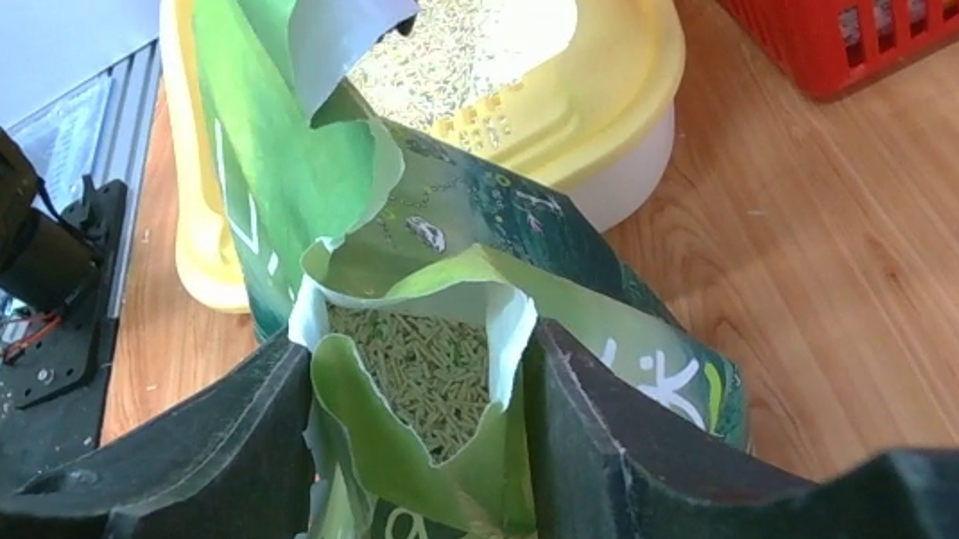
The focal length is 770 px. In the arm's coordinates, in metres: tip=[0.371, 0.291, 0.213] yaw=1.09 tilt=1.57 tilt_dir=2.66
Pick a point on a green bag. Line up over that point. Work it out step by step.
Green bag: at (409, 248)
Going straight down, the gripper lands at: (417, 333)
Error right in the image ~ 0.001 m
Error up in the image ~ 0.017 m
Image right, in the arm's axes = (cos(yaw), sin(yaw)) = (cos(1.09), sin(1.09)) = (0.462, 0.887)
Image up, in the arm's axes = (-sin(yaw), cos(yaw)) = (-0.887, 0.462)
Move = error right * image right + error up * image up = 0.001 * (0.462, 0.887) + 0.017 * (-0.887, 0.462) = (-0.015, 0.009) m
Target = tip + move = (0.371, 0.291) + (-0.015, 0.009) = (0.356, 0.300) m
Distance to move = sqrt((-0.015)**2 + 0.009**2) = 0.017 m
Already lined up (within 0.02 m)? 0.017 < 0.02, so yes
